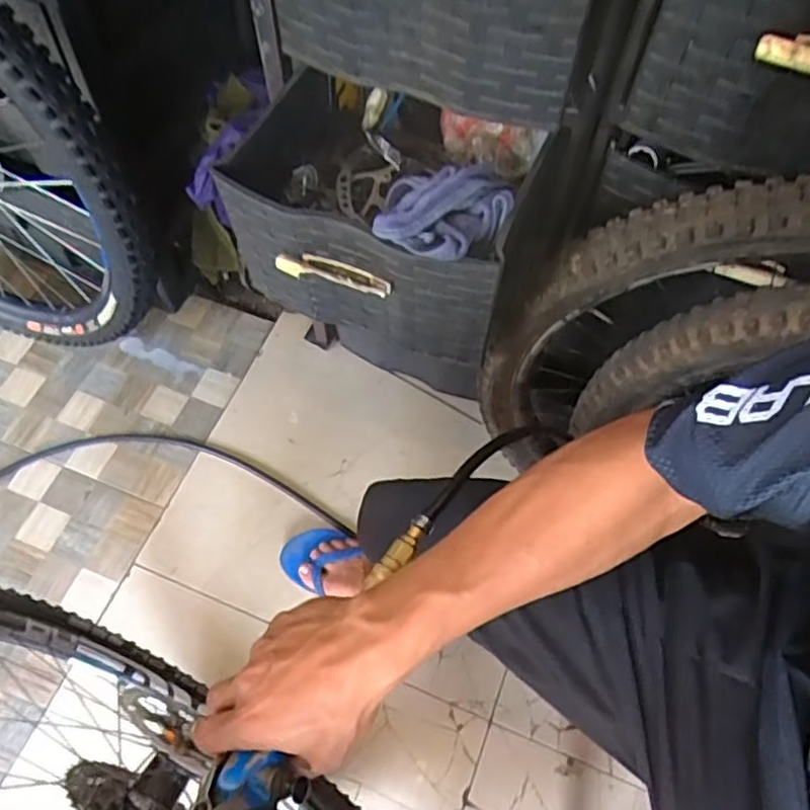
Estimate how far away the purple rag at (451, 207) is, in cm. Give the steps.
Edge pixels: (375, 216), (509, 215)
Physical size ≈ 12.5 cm
Size in pixels = √((509 − 375)² + (216 − 215)²) = 134 px
Focal length ≈ 660 px
Distance = focal length × physical size / size in pixels = 660 × 12.5 / 134 = 61.6 cm
